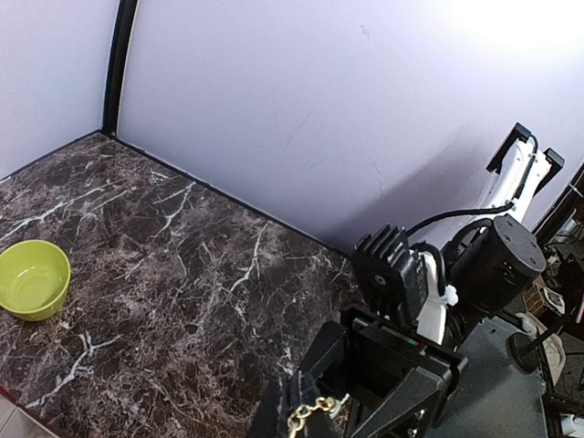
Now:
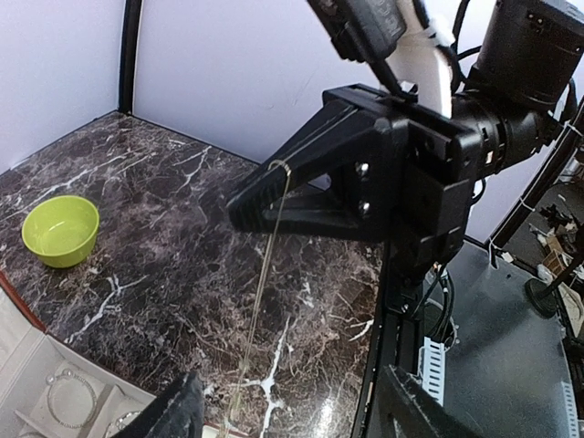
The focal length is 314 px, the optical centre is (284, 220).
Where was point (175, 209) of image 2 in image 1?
[153, 257]
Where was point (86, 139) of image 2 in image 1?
[64, 164]
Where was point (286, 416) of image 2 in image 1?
out of view
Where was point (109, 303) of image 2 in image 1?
[82, 364]
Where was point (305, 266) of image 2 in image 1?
[286, 329]
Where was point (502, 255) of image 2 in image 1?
hidden
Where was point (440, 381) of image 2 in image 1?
out of view
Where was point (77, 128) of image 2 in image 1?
[56, 149]
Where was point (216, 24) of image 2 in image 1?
[210, 49]
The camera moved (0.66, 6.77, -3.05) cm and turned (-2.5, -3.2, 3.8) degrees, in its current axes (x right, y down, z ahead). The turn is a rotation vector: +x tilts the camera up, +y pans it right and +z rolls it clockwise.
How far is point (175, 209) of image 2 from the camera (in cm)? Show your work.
Match in image 1: (153, 257)
Lens distortion: too large to triangulate
Depth by eye ≈ 49.2 cm
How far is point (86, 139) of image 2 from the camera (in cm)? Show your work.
Match in image 1: (64, 164)
Lens distortion: too large to triangulate
Depth by eye ≈ 57.2 cm
